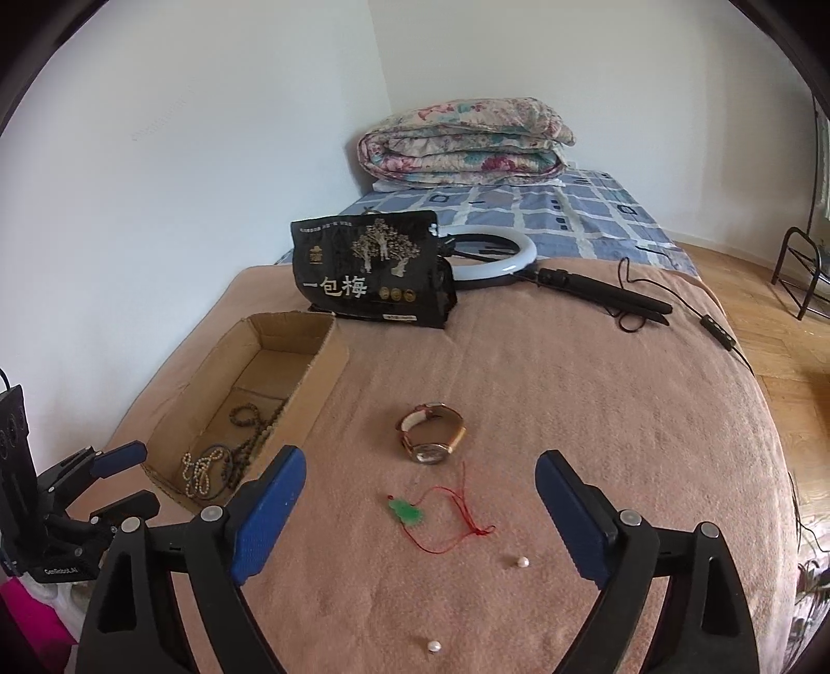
range the folded quilt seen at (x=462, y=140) to the brown-strap watch seen at (x=433, y=433) - 40 inches.
range to the open cardboard box - 13 inches.
the brown-strap watch distance to camera - 11 inches.
